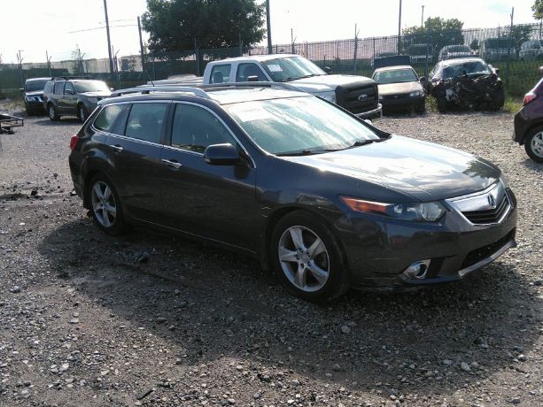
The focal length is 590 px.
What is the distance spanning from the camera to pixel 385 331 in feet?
13.7

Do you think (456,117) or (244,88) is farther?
(456,117)

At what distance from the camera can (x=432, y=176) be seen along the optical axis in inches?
178

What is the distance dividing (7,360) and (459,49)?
75.9 ft

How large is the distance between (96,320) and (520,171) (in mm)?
7475

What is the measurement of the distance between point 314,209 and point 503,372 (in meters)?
1.72

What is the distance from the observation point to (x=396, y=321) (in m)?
4.31

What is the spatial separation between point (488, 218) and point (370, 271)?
101 centimetres

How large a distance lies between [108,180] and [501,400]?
4770 mm

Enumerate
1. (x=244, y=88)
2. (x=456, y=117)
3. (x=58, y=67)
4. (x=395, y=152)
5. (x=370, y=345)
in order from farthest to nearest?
(x=58, y=67)
(x=456, y=117)
(x=244, y=88)
(x=395, y=152)
(x=370, y=345)

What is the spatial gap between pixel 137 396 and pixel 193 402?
1.17 feet

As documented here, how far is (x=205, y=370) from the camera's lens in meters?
3.79

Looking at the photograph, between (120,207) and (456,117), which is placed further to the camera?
(456,117)

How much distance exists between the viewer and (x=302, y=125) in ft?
18.2

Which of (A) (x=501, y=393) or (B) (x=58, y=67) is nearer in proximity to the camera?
(A) (x=501, y=393)

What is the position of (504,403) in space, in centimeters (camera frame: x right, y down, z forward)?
(130, 112, 326)

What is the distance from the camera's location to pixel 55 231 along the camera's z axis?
7.24 metres

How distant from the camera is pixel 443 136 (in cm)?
1394

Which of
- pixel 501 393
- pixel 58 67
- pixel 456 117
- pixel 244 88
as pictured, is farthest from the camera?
pixel 58 67

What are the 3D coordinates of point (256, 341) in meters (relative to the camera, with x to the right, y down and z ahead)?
(-0.11, 0.98, 4.13)

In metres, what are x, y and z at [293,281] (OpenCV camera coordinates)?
(0.18, 0.63, 4.72)

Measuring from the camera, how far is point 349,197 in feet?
14.2

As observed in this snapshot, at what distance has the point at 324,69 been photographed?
16.6m
